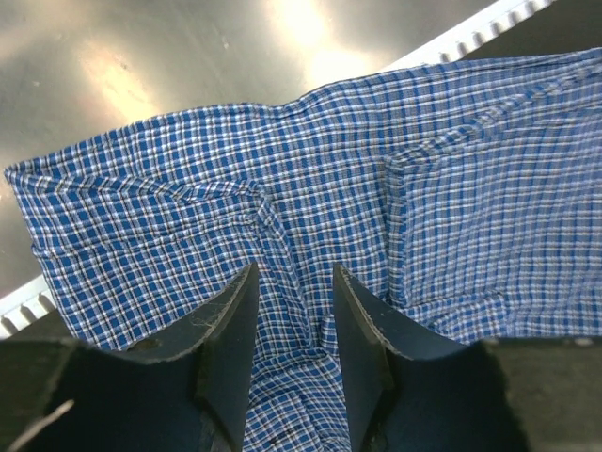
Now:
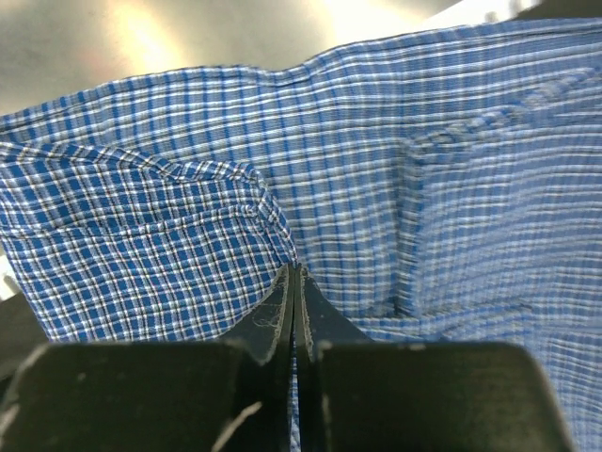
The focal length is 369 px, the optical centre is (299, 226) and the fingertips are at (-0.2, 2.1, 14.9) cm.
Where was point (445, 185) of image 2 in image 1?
[422, 192]
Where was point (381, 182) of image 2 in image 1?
[369, 192]
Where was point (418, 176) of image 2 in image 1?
[399, 185]
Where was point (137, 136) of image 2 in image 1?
[161, 165]
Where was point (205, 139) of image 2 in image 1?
[219, 165]
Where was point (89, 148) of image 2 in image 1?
[114, 179]
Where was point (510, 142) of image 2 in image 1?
[470, 154]
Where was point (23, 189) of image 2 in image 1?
[58, 215]
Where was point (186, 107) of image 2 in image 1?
[203, 139]
